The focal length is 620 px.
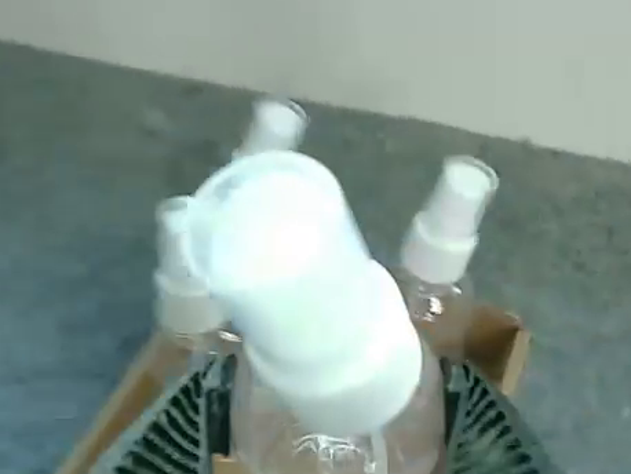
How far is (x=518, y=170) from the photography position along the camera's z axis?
0.393 m

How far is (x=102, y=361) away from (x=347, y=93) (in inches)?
9.05

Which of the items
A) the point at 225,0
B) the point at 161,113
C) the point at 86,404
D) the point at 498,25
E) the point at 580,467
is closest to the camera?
the point at 580,467

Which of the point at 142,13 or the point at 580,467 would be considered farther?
the point at 142,13

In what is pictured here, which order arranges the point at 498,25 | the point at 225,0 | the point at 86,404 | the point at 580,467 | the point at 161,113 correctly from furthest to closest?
the point at 161,113
the point at 225,0
the point at 498,25
the point at 86,404
the point at 580,467

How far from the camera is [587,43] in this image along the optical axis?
1.114 feet

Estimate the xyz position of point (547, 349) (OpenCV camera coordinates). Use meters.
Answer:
(0.121, 0.059, 0.315)

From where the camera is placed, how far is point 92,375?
318 mm

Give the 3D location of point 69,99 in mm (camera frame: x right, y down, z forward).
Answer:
(-169, -94, 447)

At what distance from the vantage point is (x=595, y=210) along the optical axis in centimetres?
37.1

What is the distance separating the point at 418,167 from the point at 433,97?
0.160ft

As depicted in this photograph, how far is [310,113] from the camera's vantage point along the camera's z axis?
1.414 feet

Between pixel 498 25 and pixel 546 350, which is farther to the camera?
pixel 498 25

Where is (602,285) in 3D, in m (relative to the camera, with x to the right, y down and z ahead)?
(0.161, 0.027, 0.338)

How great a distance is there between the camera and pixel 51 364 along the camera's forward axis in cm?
32.3

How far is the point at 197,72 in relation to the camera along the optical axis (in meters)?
0.452

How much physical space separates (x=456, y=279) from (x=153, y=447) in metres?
0.145

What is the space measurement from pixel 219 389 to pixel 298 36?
32.8 cm

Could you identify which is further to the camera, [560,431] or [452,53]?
[452,53]

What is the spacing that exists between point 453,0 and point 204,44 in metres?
0.173

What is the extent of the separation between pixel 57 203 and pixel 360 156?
188 millimetres

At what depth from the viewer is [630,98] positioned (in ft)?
1.174

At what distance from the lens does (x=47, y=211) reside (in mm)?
386
